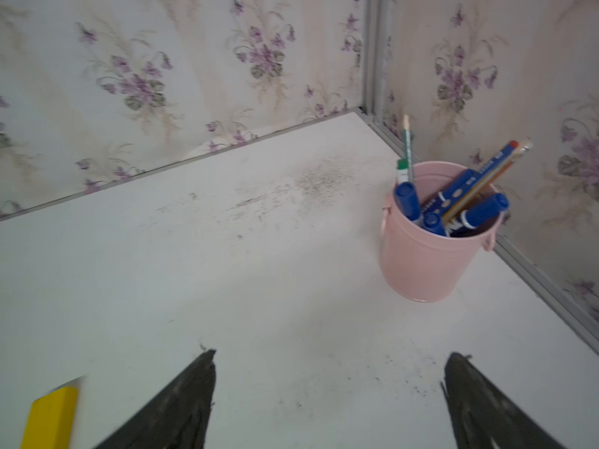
the yellow block seen at (47, 432) forward offset from the fingertips along the gripper's axis (centimetres) = 6.0
the yellow block seen at (47, 432) alignment move from the gripper axis (centimetres; count right and down as positive) = [-25.3, +16.9]
